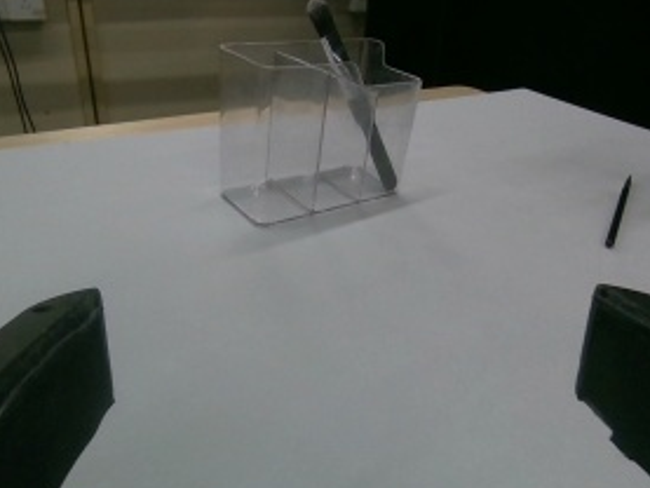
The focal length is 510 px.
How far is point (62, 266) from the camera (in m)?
0.28
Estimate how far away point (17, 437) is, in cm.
6.5
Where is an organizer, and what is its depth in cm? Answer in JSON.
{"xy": [313, 134], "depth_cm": 31.4}
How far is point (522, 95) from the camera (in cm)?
67.6
